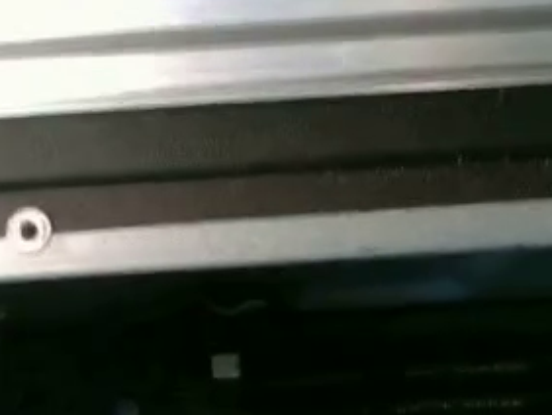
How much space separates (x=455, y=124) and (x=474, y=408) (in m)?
0.15

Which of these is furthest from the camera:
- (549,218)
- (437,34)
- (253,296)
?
(437,34)

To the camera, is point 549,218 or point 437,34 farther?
point 437,34

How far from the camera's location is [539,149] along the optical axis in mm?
83

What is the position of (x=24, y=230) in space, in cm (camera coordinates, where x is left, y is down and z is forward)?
(2.7, 0.3, 8.9)

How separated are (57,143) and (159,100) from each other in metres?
0.19

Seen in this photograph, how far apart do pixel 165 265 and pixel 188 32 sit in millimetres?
207

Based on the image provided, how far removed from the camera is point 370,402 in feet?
0.73

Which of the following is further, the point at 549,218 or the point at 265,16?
the point at 265,16

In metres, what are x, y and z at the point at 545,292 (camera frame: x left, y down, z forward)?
(-0.077, 0.024, 0.213)

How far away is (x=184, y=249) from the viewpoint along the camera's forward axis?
0.09 meters

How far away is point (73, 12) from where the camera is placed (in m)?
0.29

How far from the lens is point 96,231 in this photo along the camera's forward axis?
0.09m

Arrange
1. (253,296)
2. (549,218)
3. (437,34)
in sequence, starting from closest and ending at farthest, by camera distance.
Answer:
(549,218) < (253,296) < (437,34)

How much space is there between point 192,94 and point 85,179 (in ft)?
0.63

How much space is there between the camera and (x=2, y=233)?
0.09m

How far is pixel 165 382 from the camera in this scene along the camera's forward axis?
0.762 ft

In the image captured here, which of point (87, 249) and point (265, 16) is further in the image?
point (265, 16)

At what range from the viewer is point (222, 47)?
0.28m

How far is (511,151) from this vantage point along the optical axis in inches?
3.29

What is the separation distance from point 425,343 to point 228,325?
5.9 cm

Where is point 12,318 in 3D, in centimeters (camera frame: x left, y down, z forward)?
(6.8, 2.9, 21.1)
